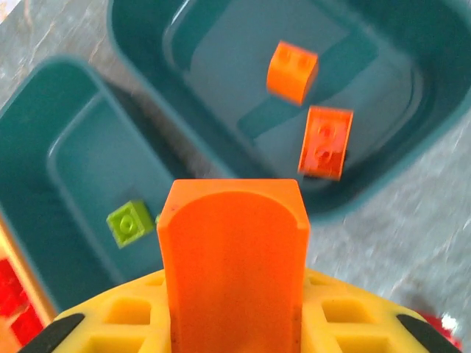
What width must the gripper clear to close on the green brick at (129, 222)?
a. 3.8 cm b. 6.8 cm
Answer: a.
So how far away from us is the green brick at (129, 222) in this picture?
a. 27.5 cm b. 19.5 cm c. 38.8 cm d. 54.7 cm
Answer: a.
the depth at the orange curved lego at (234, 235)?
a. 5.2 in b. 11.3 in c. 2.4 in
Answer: c.
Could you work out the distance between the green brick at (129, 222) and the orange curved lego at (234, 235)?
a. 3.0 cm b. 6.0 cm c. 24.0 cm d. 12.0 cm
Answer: c.
